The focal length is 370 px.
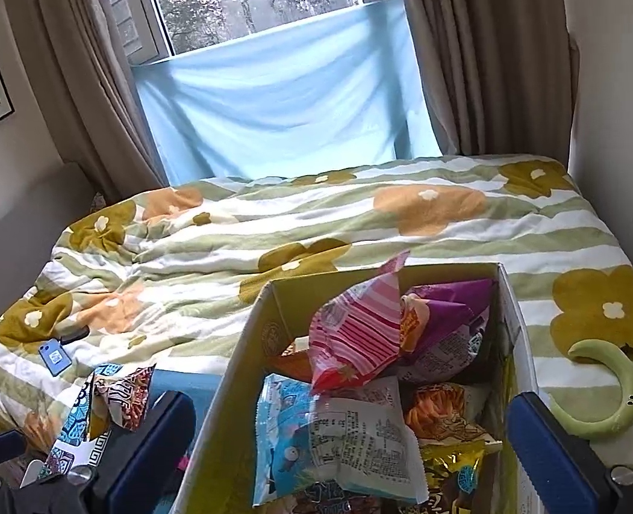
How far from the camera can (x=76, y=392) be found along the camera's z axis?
807 mm

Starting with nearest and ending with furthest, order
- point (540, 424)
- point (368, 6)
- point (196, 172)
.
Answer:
point (540, 424)
point (368, 6)
point (196, 172)

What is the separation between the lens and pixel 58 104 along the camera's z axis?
1.31 m

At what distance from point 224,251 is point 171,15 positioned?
1.13m

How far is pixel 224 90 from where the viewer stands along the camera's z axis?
1.43m

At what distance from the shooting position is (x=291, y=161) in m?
1.56

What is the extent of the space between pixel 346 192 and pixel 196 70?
92.5cm

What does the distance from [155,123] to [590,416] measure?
1.86 meters

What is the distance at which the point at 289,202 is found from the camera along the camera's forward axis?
114.1 cm

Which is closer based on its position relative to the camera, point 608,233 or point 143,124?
point 608,233

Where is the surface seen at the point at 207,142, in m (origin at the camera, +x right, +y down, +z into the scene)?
(-0.497, -0.520, 1.575)

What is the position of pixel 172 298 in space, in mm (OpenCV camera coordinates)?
(-401, 109, 969)

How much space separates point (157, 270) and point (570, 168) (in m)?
1.53

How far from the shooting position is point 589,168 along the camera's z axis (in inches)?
40.24

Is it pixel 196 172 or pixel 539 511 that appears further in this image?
pixel 196 172

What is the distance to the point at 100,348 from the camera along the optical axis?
89.6 cm

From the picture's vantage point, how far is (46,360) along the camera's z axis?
33.89 inches

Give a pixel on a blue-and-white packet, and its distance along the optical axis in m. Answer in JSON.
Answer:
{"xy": [335, 446], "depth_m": 0.225}
